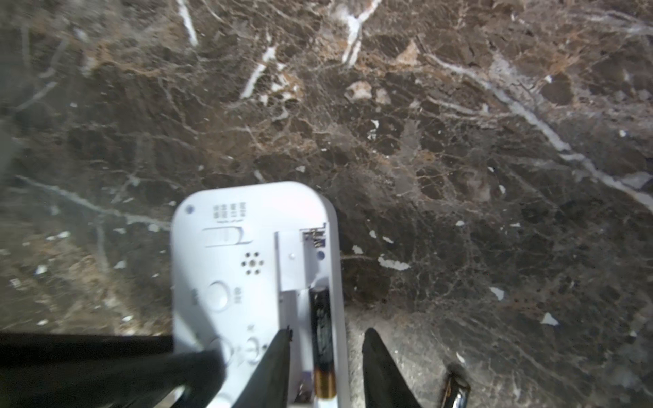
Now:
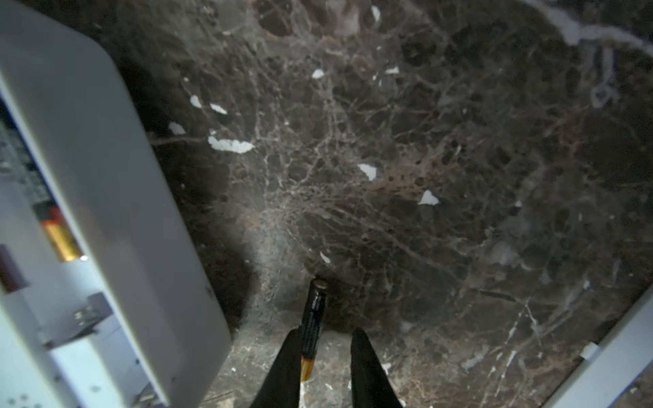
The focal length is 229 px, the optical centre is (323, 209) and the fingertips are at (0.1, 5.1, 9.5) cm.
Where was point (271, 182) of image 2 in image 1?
[421, 293]
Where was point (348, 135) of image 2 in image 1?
[481, 265]
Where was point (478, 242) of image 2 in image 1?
[599, 363]
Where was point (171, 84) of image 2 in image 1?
[358, 222]
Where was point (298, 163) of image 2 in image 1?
[442, 281]
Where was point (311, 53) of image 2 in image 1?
[455, 210]
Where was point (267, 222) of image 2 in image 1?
[415, 323]
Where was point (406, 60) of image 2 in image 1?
[526, 219]
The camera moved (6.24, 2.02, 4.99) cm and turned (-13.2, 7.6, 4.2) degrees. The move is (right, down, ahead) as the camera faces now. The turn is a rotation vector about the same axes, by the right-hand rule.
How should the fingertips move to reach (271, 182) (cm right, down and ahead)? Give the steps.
In image 1: (421, 293)
Lens distortion: small
With the camera's turn undone = (421, 293) rotated by (13.2, -7.6, -4.2) degrees = (386, 229)
Parallax in x = 386 - 271 = 115 px
Pixels from centre = 386 - 323 = 63 px
Depth = (focal length * move right - pixels from centre * move ahead) / parallax = (229 * 6.24 - 63 * 4.99) / 115 = (1428.96 - 314.37) / 115 = 1114.59 / 115 = 9.7 cm
Right of the camera = (x - centre x) * depth / focal length = (271 - 323) * 9.7 / 229 = -2.2 cm
Down from the camera = (y - centre y) * depth / focal length = (182 - 209) * 9.7 / 229 = -1.1 cm
From the fingertips = (right, down, depth) - fingertips = (-2.2, -1.1, 9.7) - (0.1, 5.1, 9.5) = (-2.3, -6.2, 0.2) cm
Would closing now pinch that exact spot? no
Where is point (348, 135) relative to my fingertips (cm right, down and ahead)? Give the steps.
In image 1: (481, 265)
Lens distortion: small
With the camera's turn undone = (481, 265) rotated by (13.2, -7.6, -4.2) degrees = (438, 200)
Parallax in x = 438 - 348 = 90 px
Pixels from centre = 438 - 323 = 115 px
Depth = (focal length * move right - pixels from centre * move ahead) / parallax = (229 * 6.24 - 115 * 4.99) / 90 = (1428.96 - 573.85) / 90 = 855.11 / 90 = 9.5 cm
Right of the camera ≈ 1.0 cm
Down from the camera ≈ -2.9 cm
From the fingertips = (right, down, depth) - fingertips = (1.0, -2.9, 9.5) - (0.1, 5.1, 9.5) = (0.9, -8.0, 0.0) cm
Would closing now pinch that exact spot? no
